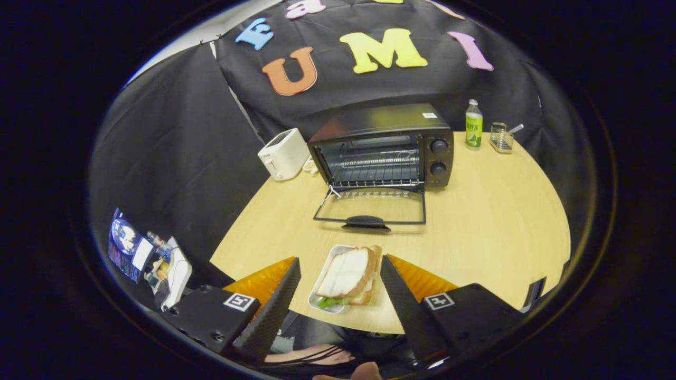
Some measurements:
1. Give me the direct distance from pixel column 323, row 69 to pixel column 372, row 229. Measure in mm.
813 millimeters.
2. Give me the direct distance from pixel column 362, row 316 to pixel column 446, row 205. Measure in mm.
334 millimeters.
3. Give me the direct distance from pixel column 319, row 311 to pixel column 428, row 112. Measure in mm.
571 millimeters.
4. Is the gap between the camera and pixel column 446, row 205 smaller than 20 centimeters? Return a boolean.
False
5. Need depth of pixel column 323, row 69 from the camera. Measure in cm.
59.3 centimeters.
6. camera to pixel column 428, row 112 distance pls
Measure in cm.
35.4 centimeters.
